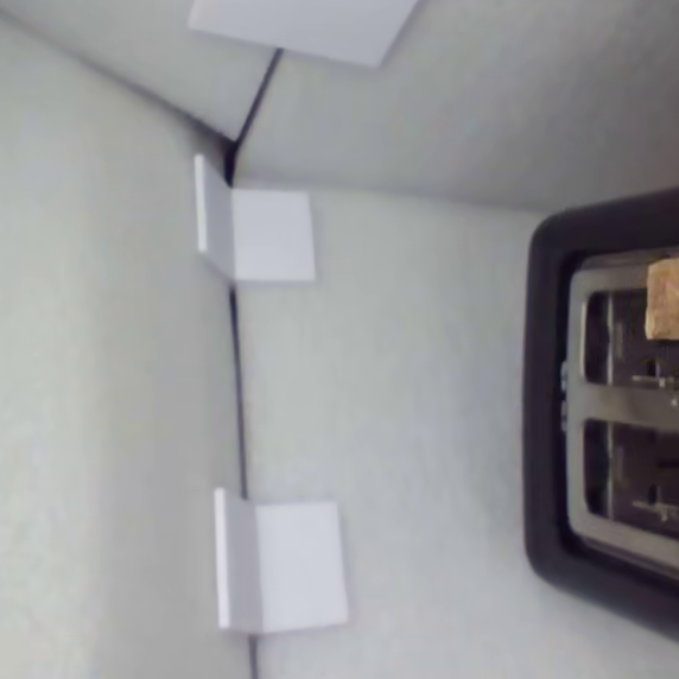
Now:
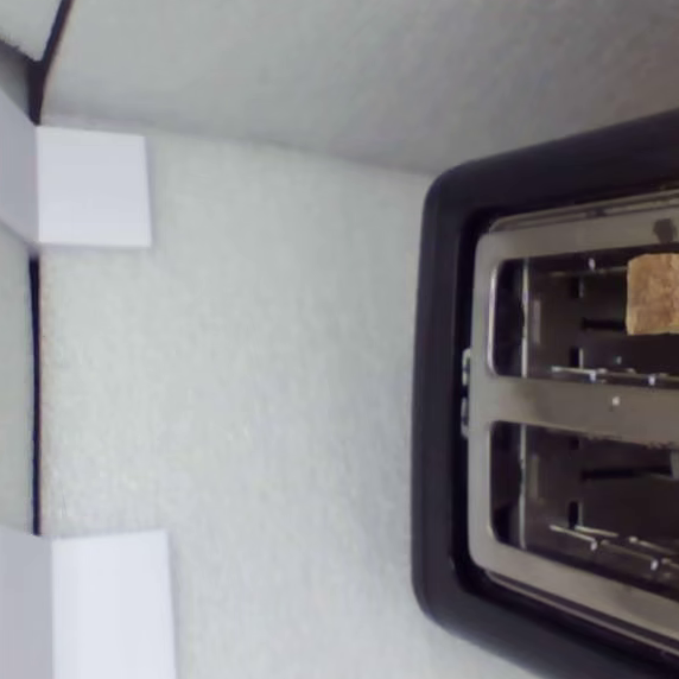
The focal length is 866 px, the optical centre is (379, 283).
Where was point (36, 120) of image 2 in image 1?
[230, 184]
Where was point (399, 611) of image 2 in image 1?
[514, 571]
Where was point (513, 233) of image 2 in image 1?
[600, 270]
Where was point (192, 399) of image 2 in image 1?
[350, 399]
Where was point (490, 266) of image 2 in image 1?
[582, 296]
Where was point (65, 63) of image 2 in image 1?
[254, 142]
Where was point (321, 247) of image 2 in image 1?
[447, 277]
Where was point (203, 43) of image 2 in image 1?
[355, 122]
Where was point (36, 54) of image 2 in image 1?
[233, 136]
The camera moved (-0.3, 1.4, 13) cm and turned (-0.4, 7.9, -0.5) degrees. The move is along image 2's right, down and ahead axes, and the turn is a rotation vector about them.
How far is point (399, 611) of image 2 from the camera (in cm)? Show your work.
Same point in image 1: (514, 571)
Lens distortion: small
With the camera's turn undone = (514, 571) rotated by (0.4, -7.9, 0.5) degrees = (391, 562)
Disparity in y = 562 - 611 = -49 px
Pixels from centre = 562 - 283 = 279 px
Depth = (focal length × move down - pixels from centre × move ahead) / disparity = (866 × 1.4 - 279 × 13) / (-49) = (1212.4 - 3627) / (-49) = -2414.6 / (-49) = 49.3 cm
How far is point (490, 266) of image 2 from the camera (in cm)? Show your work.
Same point in image 1: (582, 296)
Lens distortion: small
With the camera's turn undone = (582, 296) rotated by (0.4, -7.9, 0.5) degrees = (459, 291)
Disparity in x = 459 - 490 = -31 px
Pixels from centre = 459 - 379 = 80 px
Depth = (focal length × move right - pixels from centre × move ahead) / disparity = (866 × (-0.3) - 80 × 13) / (-31) = (-259.8 - 1040) / (-31) = -1299.8 / (-31) = 41.9 cm
